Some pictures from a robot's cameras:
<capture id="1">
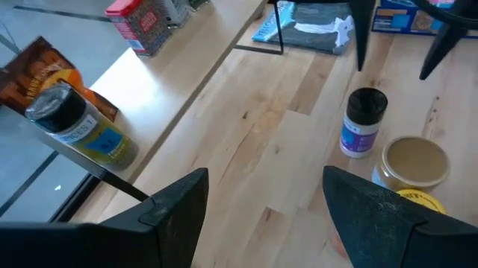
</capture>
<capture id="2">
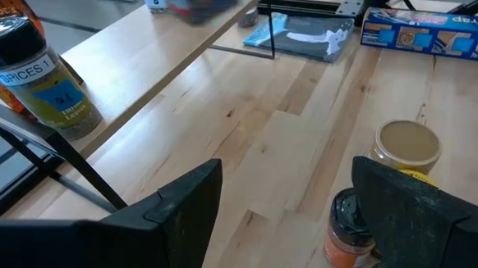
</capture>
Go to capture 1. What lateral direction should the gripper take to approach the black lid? right
